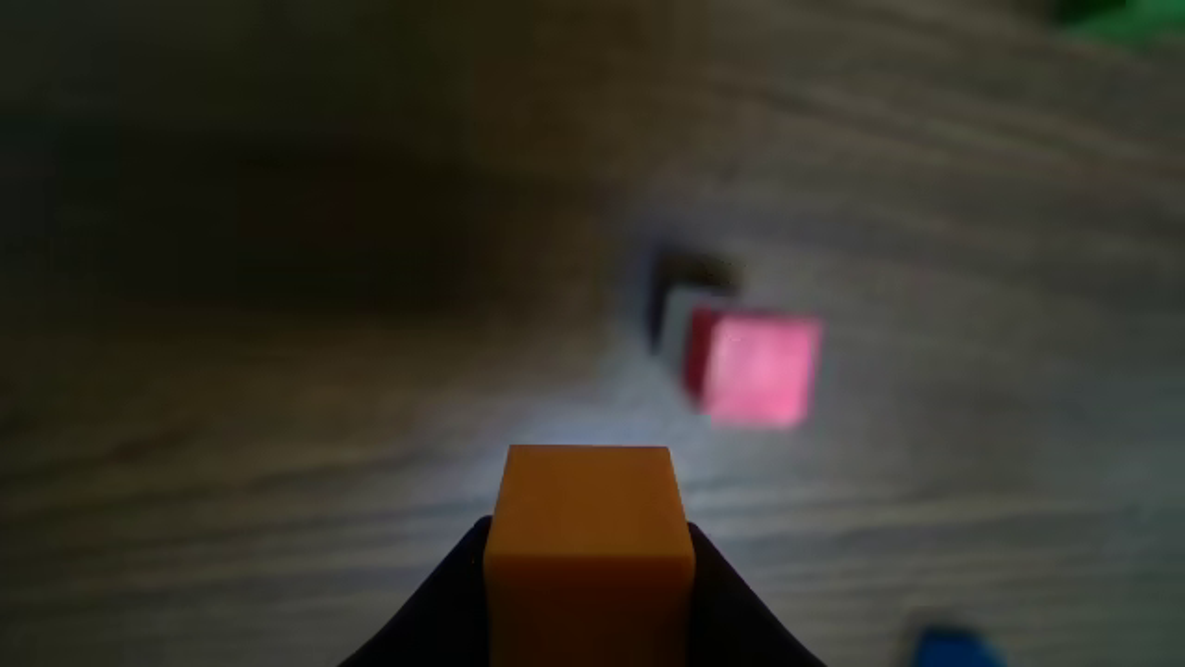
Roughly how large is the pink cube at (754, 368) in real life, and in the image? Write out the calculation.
Actual span ≈ 3.2 cm
Endpoints: (688, 362), (811, 375)
Span in the image = √((811 − 688)² + (375 − 362)²) = 124 px
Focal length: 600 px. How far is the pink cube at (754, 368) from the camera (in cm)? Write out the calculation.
Depth = focal length × actual span ÷ span in the image = 600 × 3.2 ÷ 124 = 15.5 cm
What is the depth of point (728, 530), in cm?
21.1
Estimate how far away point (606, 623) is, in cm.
7.9
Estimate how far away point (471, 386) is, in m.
0.194
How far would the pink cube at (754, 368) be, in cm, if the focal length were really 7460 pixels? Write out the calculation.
Depth = focal length × actual span ÷ span in the image = 7460 × 3.2 ÷ 124 = 192.5 cm
